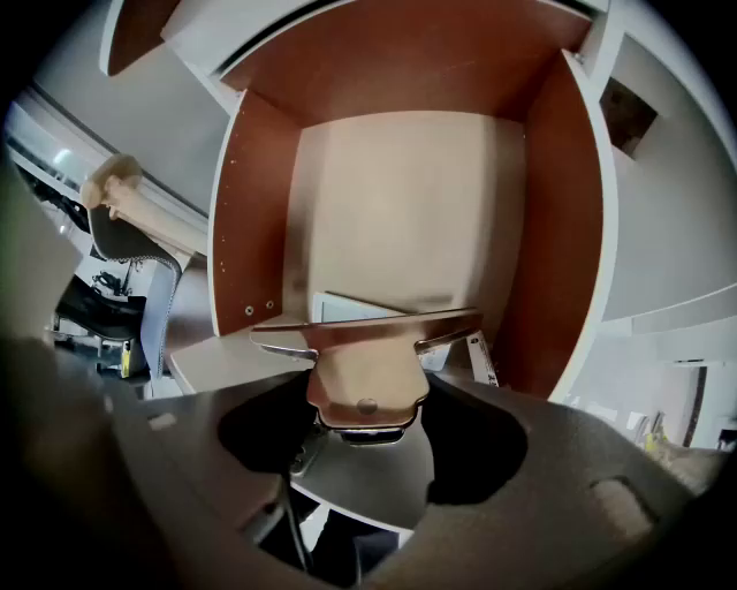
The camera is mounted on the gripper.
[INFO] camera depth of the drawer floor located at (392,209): 7.1 in
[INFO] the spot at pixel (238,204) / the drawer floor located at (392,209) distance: 6.5 in
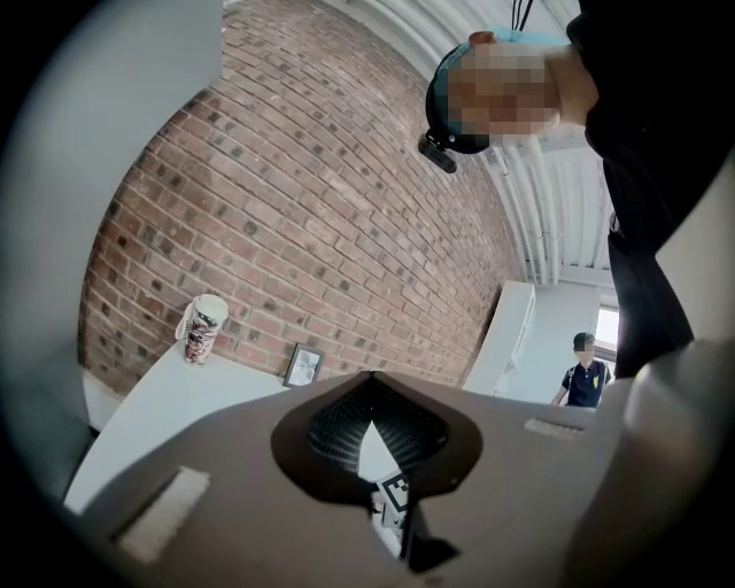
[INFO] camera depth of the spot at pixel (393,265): 27.9 in
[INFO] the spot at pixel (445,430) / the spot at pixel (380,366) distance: 30.5 in
